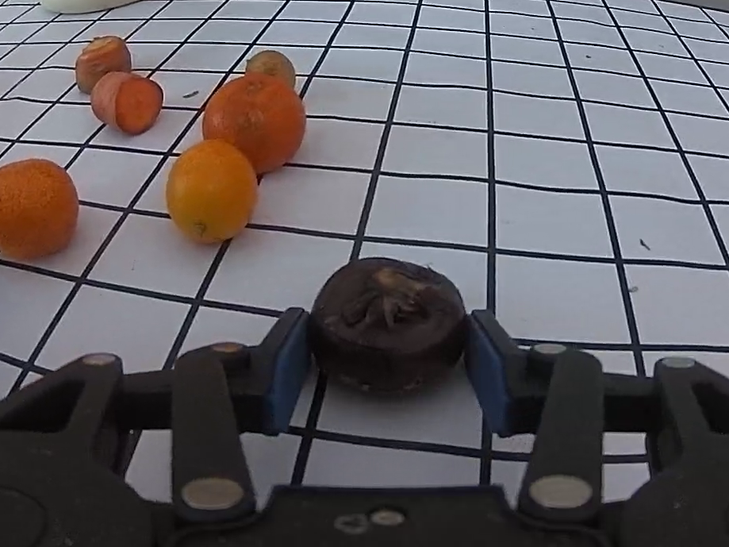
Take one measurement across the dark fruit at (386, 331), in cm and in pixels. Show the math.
Physical size ≈ 3.3 cm
Edge pixels: (375, 391), (401, 261)
Apparent size = √((401 - 375)² + (391 - 261)²) = 133 px
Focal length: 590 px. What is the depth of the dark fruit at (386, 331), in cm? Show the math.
Depth = focal length × physical size / apparent size = 590 × 3.3 / 133 = 14.6 cm
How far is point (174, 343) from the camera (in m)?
0.176
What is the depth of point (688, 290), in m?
0.196
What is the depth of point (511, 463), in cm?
14.5
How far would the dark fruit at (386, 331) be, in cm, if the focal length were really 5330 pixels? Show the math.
Depth = focal length × physical size / apparent size = 5330 × 3.3 / 133 = 132.2 cm
